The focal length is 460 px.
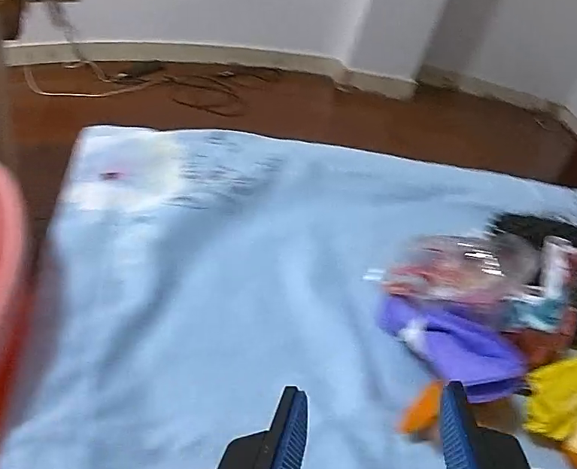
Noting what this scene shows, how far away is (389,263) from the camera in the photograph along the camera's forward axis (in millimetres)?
289

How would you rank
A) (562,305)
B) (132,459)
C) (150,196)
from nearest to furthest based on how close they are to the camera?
1. (132,459)
2. (562,305)
3. (150,196)

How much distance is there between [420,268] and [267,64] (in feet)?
5.093

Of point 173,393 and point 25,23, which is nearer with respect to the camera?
point 173,393

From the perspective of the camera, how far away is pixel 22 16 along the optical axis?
71.0 cm

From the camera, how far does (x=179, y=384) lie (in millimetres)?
204

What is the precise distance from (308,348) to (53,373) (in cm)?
12.7

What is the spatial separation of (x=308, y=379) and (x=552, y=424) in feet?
0.416

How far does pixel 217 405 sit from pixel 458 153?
58.27 inches

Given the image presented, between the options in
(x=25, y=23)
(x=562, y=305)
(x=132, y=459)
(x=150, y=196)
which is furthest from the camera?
(x=25, y=23)

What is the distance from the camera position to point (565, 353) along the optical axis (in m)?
0.226

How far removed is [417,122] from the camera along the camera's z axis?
5.231 feet

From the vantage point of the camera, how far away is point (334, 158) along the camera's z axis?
33.9 cm

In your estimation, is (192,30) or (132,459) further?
(192,30)

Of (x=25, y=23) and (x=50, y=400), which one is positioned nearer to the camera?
(x=50, y=400)

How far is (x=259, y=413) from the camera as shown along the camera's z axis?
0.200 metres

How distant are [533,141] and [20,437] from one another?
80.75 inches

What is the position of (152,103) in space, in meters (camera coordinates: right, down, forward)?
(-0.419, -0.395, 1.323)

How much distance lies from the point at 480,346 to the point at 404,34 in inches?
61.74

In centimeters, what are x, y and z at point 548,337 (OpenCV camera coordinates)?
(12.5, 4.9, 19.4)

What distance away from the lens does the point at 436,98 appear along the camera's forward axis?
1.814 meters

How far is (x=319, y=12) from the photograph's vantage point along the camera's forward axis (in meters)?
1.530

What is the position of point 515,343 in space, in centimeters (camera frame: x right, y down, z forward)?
(10.7, 5.1, 19.6)
